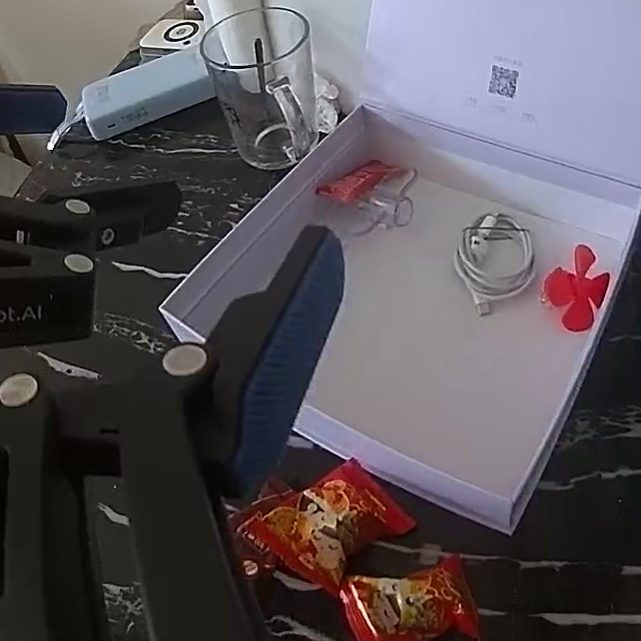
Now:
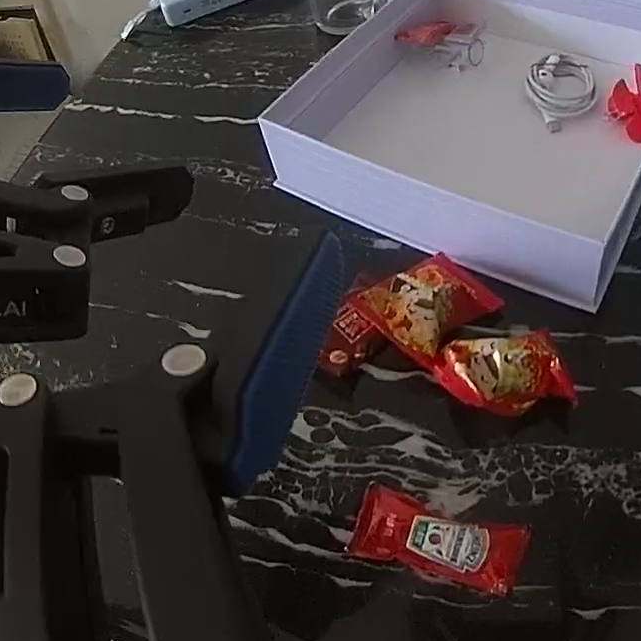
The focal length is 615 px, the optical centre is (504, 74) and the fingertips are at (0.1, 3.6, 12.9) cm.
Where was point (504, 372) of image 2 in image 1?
[406, 612]
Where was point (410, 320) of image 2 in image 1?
[315, 545]
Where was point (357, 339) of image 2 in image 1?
[265, 553]
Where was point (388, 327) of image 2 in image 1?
[293, 552]
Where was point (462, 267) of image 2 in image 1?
[375, 478]
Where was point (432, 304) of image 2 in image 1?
[336, 533]
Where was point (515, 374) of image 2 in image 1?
[417, 614]
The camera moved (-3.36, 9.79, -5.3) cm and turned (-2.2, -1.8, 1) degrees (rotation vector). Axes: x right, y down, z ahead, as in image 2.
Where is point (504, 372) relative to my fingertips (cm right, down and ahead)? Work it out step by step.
In image 1: (406, 612)
Lens distortion: too large to triangulate
Depth ≈ 25.6 cm
Right of the camera ≈ 0.0 cm
Down from the camera ≈ 13.5 cm
From the fingertips = (right, down, depth) − fingertips = (0.0, 13.5, 25.6) − (0.1, 3.6, 12.9) = (-0.1, 9.9, 12.7) cm
Is that point where the fingertips would close? no
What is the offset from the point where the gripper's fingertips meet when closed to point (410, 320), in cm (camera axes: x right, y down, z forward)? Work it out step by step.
In image 1: (315, 545)
Lens distortion: too large to triangulate
Depth ≈ 28.5 cm
Right of the camera ≈ -4.6 cm
Down from the camera ≈ 12.2 cm
From the fingertips = (right, down, depth) − fingertips = (-4.6, 12.2, 28.5) − (0.1, 3.6, 12.9) = (-4.7, 8.6, 15.6) cm
Is that point where the fingertips would close? no
